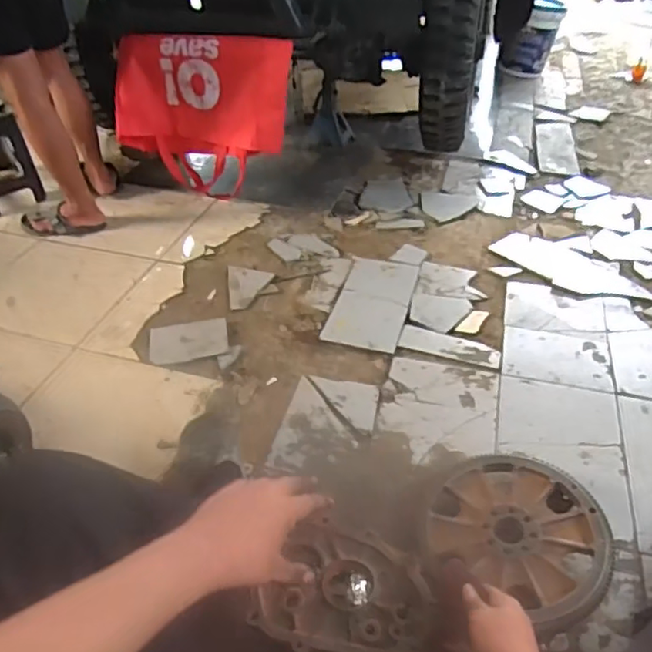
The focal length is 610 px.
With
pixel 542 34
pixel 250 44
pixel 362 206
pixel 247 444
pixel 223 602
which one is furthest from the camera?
pixel 542 34

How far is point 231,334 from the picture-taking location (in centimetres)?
143.6

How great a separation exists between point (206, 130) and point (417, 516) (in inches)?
45.10

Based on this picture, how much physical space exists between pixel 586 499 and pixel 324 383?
1.823 ft

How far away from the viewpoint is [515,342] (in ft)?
4.703

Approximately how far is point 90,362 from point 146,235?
51.1cm

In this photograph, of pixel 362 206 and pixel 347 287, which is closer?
pixel 347 287

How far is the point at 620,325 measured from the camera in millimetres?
1472

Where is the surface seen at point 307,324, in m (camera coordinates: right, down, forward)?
(-0.046, -0.003, 1.468)

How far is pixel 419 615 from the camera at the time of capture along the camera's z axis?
2.572ft

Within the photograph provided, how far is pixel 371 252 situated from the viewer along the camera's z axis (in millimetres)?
1708

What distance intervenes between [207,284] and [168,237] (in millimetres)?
266

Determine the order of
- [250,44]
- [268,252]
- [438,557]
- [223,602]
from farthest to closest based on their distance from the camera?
1. [268,252]
2. [250,44]
3. [438,557]
4. [223,602]

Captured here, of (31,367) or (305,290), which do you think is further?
(305,290)

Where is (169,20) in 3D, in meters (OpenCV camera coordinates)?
(-0.392, -0.767, 1.520)

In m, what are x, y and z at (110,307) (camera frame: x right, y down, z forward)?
(-0.536, -0.045, 1.506)

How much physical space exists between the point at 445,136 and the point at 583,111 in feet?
3.020

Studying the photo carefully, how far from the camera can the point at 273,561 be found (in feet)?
1.762

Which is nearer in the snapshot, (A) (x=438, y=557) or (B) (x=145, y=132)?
(A) (x=438, y=557)

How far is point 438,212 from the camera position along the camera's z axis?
73.74 inches

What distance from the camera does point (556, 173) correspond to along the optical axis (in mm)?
2056

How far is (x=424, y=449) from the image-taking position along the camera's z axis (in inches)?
46.77

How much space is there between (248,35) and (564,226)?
103.8 centimetres
